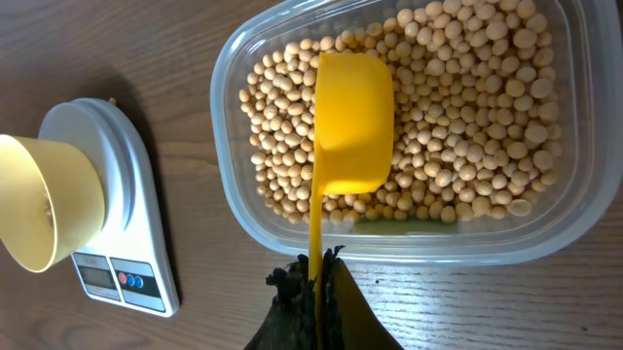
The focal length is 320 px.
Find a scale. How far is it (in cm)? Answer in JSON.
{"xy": [122, 261], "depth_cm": 31.6}
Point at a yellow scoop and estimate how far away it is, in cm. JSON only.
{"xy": [353, 122], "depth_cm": 12.4}
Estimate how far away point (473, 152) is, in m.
0.131
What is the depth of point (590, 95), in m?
0.100
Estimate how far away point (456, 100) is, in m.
0.136
